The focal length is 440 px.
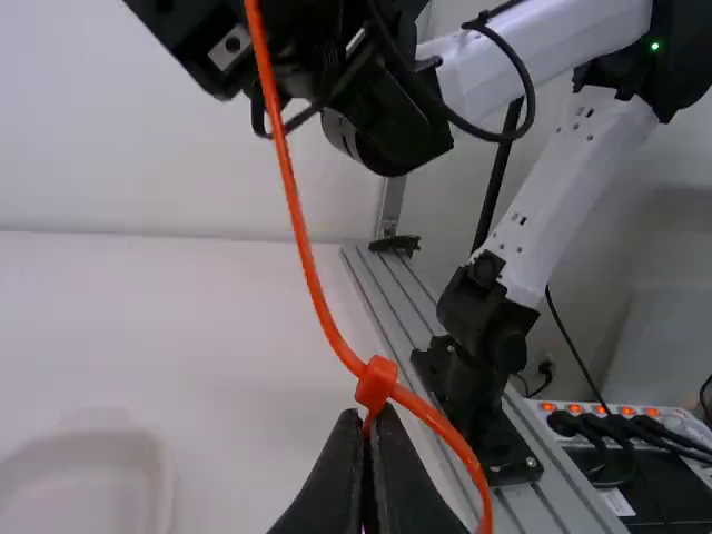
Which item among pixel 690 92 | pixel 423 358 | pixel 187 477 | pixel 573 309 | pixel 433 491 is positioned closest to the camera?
pixel 433 491

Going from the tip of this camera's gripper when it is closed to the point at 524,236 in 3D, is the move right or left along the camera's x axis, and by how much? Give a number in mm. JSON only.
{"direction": "right", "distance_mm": 140}

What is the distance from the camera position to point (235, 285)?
722 millimetres

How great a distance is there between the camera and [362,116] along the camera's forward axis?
248 mm

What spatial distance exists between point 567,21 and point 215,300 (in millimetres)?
569

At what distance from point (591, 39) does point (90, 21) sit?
2.476 feet

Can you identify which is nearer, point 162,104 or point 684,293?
point 162,104

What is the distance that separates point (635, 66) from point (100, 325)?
2.138 feet

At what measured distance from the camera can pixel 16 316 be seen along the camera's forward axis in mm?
563

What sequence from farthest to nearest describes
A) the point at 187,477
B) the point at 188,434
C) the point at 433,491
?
the point at 188,434, the point at 187,477, the point at 433,491

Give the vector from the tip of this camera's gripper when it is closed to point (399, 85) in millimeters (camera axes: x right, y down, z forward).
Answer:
(19, -140, 150)

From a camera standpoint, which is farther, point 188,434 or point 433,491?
point 188,434

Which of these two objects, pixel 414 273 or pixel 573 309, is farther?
pixel 573 309

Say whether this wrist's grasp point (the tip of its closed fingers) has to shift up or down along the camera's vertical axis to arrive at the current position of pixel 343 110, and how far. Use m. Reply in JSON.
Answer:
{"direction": "up", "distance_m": 0.126}

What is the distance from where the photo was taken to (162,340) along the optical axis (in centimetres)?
56.2

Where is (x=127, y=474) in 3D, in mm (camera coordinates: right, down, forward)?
(-213, 182, 384)

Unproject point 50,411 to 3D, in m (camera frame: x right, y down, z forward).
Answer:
(-0.319, 0.142, 0.436)

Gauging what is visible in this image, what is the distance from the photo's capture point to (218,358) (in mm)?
547

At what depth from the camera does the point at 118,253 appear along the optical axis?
29.98 inches

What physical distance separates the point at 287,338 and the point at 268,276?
0.638 feet

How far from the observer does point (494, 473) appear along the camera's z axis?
1.274 ft

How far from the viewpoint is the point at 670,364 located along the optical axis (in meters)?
1.325

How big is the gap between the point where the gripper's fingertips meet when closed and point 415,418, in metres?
0.429

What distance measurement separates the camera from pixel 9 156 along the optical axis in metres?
0.744

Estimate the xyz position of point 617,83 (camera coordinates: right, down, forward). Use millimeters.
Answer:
(203, -151, 346)

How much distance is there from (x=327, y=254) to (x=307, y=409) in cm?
44.5

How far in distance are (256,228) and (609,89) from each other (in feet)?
2.307
